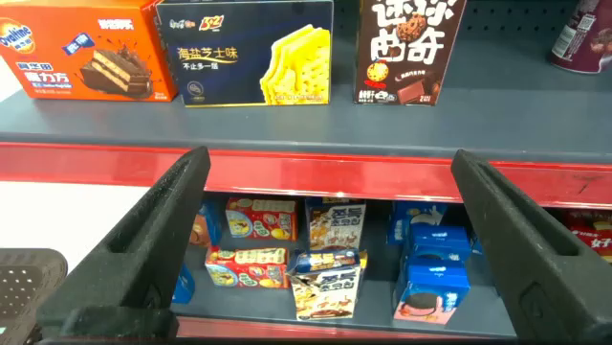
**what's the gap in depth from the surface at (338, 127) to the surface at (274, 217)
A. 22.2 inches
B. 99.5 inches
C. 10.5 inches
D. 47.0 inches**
C. 10.5 inches

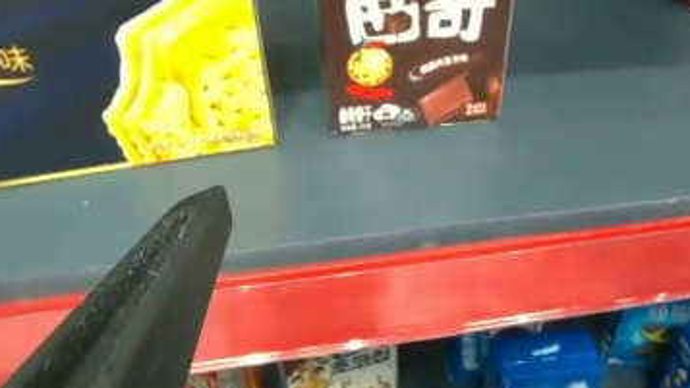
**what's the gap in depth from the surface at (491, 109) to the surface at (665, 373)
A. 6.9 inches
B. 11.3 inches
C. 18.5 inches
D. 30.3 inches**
B. 11.3 inches

